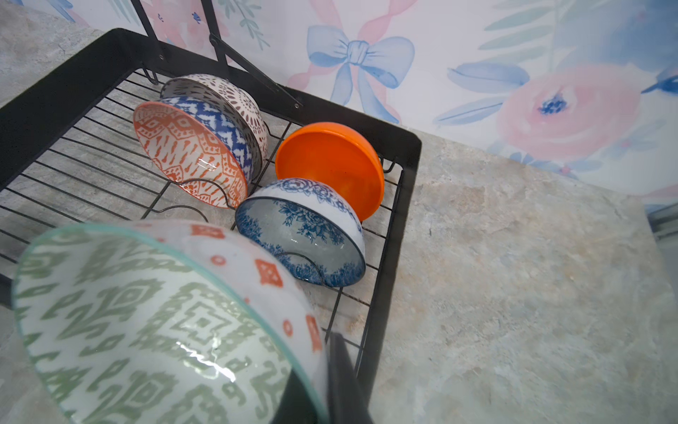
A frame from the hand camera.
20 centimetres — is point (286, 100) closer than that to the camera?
nope

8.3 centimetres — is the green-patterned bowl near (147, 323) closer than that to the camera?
nope

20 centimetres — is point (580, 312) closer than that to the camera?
nope

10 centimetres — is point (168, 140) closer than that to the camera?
nope

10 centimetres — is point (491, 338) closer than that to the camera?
nope

